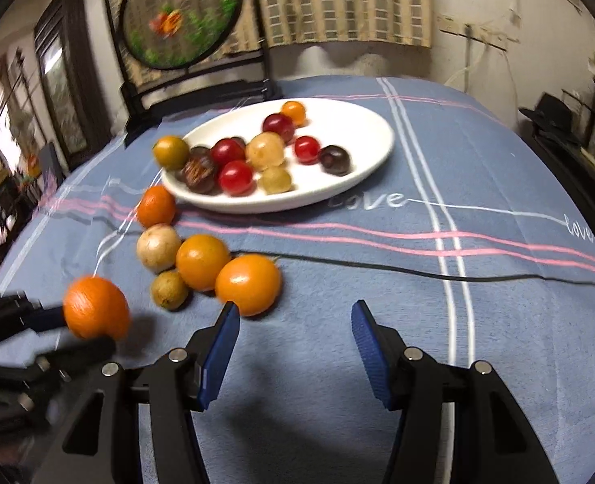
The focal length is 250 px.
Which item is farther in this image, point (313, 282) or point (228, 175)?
point (228, 175)

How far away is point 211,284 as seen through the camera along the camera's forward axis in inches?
5.83

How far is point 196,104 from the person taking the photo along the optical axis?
0.443 metres

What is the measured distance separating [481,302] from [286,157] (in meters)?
0.230

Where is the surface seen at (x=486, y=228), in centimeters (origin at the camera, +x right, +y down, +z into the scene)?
(14.6, -1.1, 15.2)

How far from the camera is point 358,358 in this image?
120 millimetres

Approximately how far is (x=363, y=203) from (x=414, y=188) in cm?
5.1

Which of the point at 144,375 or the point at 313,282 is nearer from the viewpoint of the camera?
the point at 144,375

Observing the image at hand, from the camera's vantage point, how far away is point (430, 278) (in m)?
0.139

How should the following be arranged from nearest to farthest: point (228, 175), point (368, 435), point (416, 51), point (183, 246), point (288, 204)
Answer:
point (368, 435) → point (183, 246) → point (288, 204) → point (228, 175) → point (416, 51)

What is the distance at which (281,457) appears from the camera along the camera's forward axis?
0.088 metres

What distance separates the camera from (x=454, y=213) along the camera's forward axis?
0.552 ft

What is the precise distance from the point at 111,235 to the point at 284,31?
932 millimetres

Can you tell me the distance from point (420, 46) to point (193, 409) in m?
1.056

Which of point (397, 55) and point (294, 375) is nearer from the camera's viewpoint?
point (294, 375)

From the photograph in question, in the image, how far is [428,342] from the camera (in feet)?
0.382

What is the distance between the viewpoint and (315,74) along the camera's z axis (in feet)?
2.977

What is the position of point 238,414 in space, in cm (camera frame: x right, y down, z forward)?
(-3.1, 9.0, 10.5)

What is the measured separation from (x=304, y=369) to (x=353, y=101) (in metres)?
0.392

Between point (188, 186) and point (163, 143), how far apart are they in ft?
0.176

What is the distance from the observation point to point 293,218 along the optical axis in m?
0.198

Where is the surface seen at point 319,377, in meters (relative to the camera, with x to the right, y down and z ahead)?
(0.011, 0.070, 0.116)

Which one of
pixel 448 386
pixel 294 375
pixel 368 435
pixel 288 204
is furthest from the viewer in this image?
pixel 288 204
